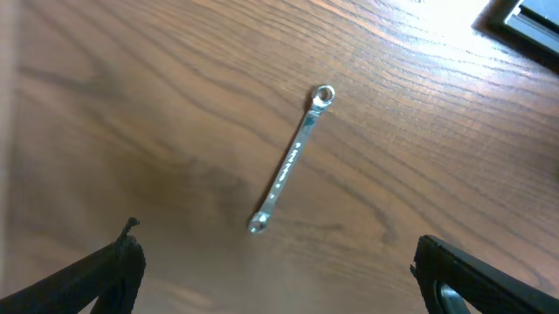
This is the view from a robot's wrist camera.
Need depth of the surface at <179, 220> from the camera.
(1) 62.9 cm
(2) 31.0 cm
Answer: 2
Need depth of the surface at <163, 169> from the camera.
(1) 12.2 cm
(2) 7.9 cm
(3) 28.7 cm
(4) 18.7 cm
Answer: 3
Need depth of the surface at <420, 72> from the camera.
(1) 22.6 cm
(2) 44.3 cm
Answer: 1
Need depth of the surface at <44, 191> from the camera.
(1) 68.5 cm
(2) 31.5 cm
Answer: 2
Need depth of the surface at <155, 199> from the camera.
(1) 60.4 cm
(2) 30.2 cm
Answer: 2
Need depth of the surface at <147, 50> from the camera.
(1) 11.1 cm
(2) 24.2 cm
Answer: 2
